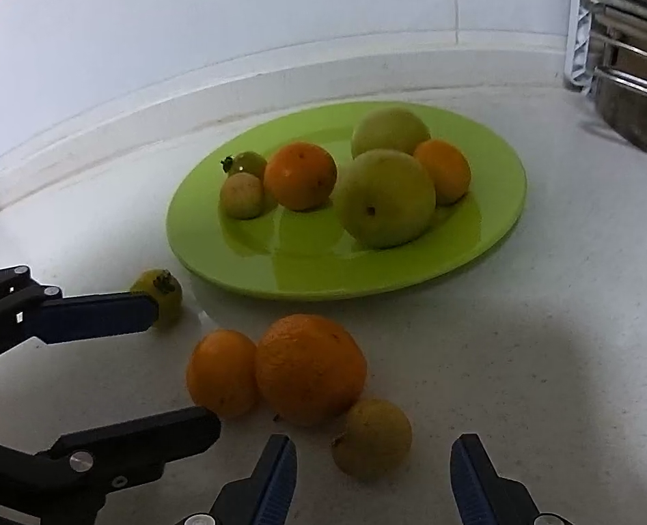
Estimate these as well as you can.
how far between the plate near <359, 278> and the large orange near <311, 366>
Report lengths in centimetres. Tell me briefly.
About 5.8 centimeters, straight-line.
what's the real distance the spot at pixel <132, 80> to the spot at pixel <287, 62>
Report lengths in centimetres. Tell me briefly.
About 16.1 centimeters apart.
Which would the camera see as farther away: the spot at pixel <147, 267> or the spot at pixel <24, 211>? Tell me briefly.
The spot at pixel <24, 211> is further.
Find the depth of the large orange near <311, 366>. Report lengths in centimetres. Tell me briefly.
Approximately 13.3 centimeters.
